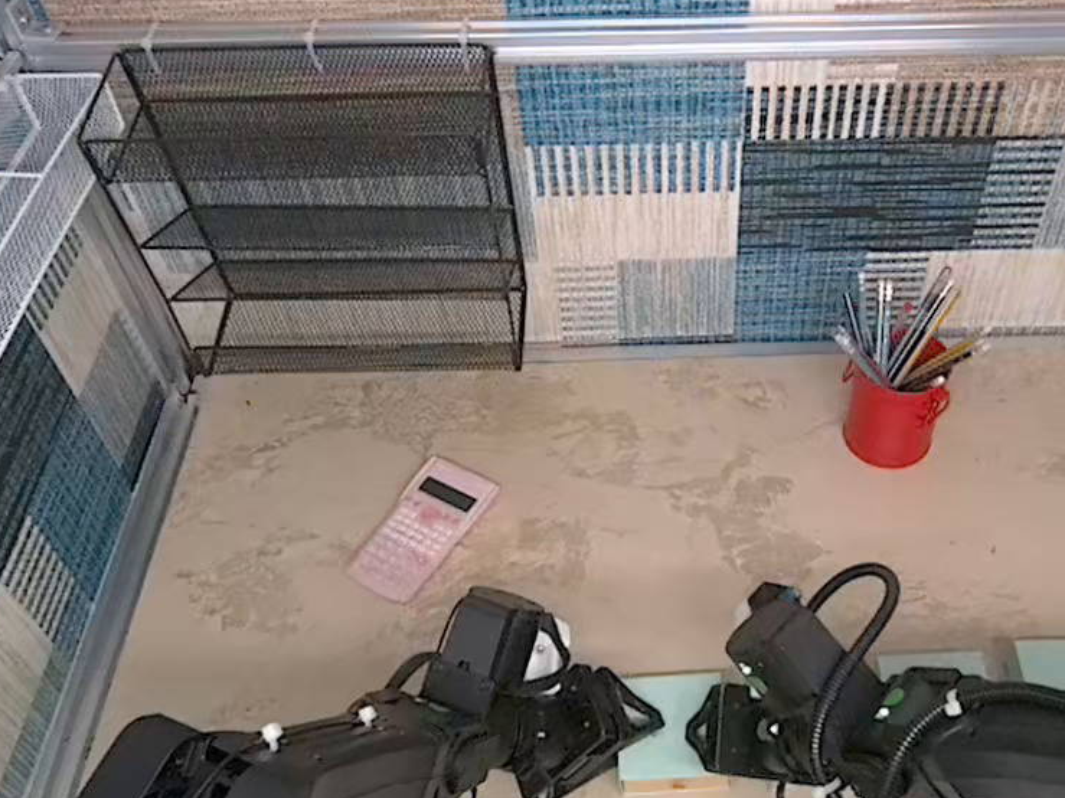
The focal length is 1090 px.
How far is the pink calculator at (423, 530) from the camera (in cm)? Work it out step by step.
Edge pixels: (376, 593), (470, 468)
True span ≈ 15.6 cm
Span in pixels = √((470 - 376)² + (593 - 468)²) = 156 px
Distance from the camera = focal length · true span / span in pixels = 1090 · 15.6 / 156 = 109.0 cm
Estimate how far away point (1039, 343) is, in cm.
126.7
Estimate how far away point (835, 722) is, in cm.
69.8
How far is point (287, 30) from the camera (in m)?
0.945
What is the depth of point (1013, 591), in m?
1.031
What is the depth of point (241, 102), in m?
1.021
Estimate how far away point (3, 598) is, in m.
0.935
